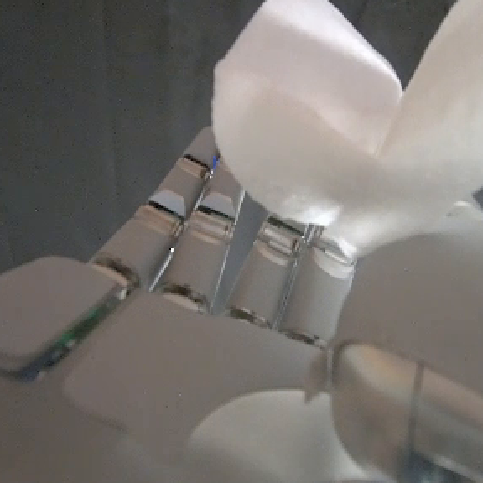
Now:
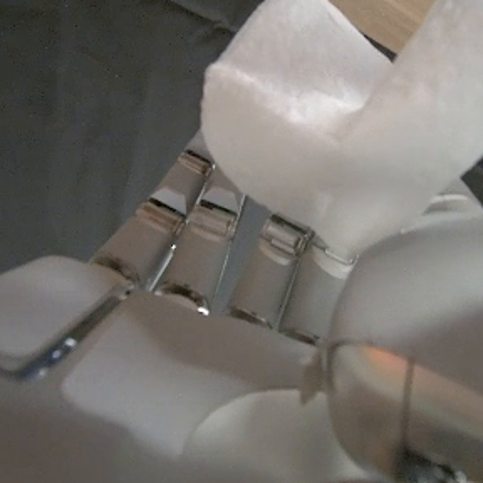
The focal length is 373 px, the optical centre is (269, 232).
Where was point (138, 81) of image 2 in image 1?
[232, 6]
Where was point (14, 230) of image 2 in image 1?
[147, 159]
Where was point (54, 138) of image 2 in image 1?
[170, 73]
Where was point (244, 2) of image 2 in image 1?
out of view
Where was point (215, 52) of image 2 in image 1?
out of view
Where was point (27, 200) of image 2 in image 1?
[155, 131]
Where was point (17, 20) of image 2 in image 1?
out of view
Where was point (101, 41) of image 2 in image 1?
out of view
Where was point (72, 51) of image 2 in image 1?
out of view
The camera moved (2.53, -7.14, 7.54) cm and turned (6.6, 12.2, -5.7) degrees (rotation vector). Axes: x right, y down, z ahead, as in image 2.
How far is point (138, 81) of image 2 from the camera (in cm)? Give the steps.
In image 1: (232, 6)
Lens distortion: small, but non-square pixels can throw off triangulation
Estimated depth ~ 48.0 cm
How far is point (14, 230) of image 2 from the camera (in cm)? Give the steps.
In image 1: (147, 159)
Lens distortion: small, but non-square pixels can throw off triangulation
Estimated depth ~ 53.4 cm
